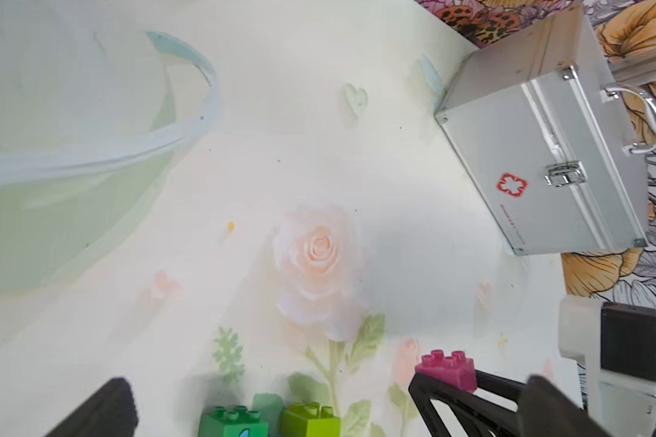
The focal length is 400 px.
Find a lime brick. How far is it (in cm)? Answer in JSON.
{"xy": [309, 423], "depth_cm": 27.6}
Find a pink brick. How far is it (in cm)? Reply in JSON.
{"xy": [451, 369], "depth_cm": 28.0}
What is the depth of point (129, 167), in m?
0.26
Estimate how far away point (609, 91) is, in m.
0.47
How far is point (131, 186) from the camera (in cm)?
25.9
